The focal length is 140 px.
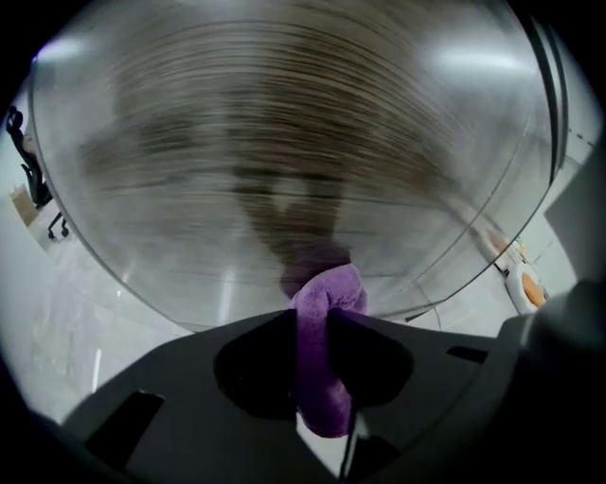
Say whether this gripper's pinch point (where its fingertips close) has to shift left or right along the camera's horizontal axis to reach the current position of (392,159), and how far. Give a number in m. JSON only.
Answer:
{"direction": "right", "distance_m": 0.030}

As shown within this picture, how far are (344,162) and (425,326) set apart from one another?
812mm

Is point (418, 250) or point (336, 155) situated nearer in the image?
point (336, 155)

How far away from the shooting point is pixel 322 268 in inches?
4.12

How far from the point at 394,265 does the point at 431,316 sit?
0.754m

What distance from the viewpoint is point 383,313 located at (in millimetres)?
235

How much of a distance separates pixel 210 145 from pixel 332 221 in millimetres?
77

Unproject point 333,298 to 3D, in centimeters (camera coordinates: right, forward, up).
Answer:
(2.0, 9.9, -4.1)

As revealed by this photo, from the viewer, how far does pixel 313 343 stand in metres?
0.083

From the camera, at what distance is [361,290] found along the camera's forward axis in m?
0.110

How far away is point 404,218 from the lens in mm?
79

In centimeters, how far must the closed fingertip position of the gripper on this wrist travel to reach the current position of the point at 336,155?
10.6

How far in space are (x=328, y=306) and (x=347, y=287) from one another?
0.067 feet

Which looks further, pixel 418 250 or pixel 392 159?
pixel 418 250

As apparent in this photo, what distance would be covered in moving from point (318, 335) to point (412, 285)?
0.154 meters

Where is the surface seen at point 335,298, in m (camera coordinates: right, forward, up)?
(0.022, 0.100, -0.042)

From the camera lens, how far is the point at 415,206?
0.072 metres

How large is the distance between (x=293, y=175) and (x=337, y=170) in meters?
0.018

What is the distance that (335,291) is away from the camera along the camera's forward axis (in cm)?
10.0

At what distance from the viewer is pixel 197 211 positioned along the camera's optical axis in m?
0.074

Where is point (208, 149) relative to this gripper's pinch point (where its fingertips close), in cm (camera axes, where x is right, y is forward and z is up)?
(-4.9, -6.2, 9.3)

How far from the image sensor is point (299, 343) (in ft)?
0.277

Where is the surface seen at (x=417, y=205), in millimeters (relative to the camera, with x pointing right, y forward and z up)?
(67, 72, 22)
